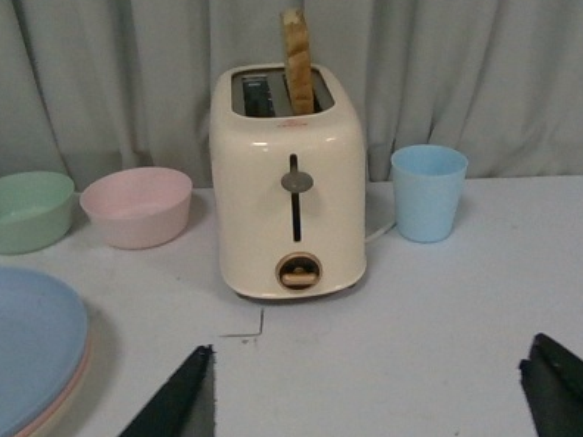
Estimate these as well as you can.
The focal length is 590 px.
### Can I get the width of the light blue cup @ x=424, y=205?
64 millimetres

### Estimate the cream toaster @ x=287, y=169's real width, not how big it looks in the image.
124 millimetres

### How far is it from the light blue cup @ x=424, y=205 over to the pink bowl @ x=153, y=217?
271 millimetres

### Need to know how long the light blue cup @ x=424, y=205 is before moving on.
105 millimetres

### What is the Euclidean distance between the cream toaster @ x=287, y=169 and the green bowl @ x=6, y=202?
382 millimetres

